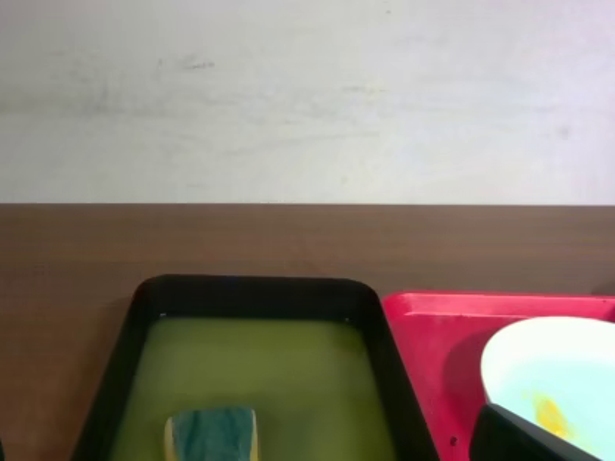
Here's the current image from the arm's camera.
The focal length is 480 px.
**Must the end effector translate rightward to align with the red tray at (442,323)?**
yes

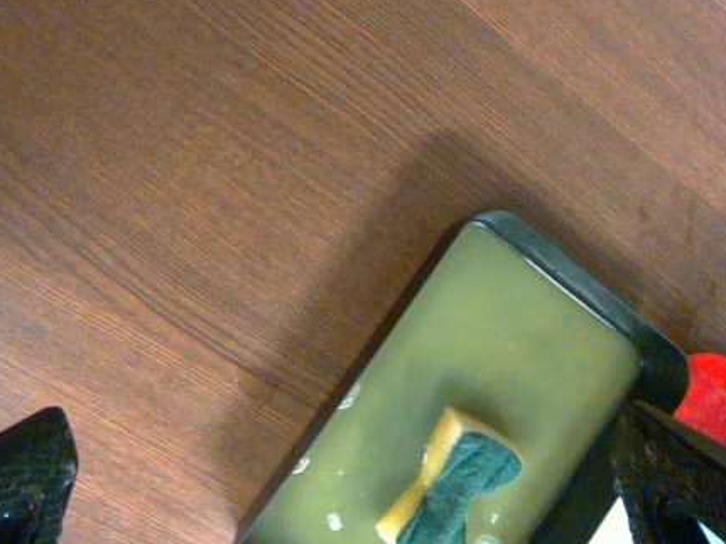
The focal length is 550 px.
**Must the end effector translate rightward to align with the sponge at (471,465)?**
yes

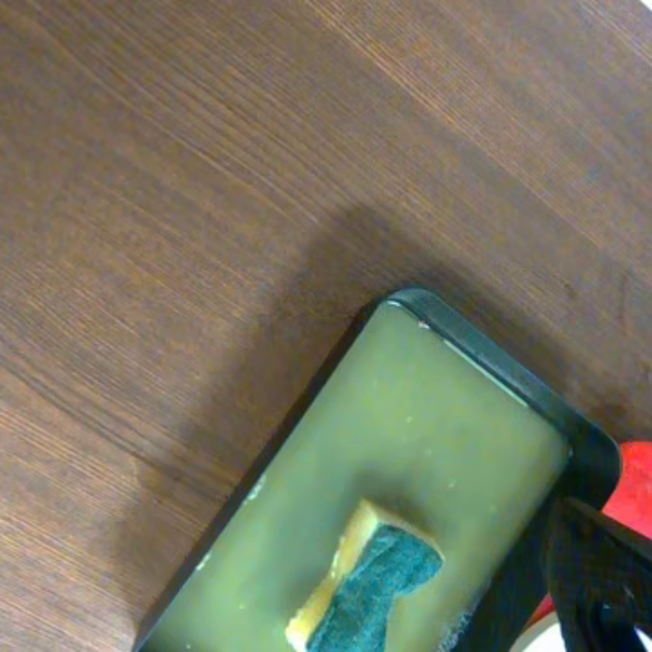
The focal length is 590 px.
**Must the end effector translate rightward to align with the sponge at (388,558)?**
yes

